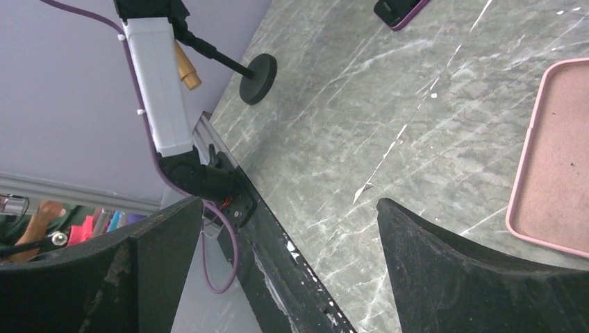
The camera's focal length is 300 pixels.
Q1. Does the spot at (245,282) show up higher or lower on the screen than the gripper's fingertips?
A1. Lower

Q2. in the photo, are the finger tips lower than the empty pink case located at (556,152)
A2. Yes

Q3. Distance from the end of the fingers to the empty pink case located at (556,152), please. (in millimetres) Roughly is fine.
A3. Approx. 231 mm

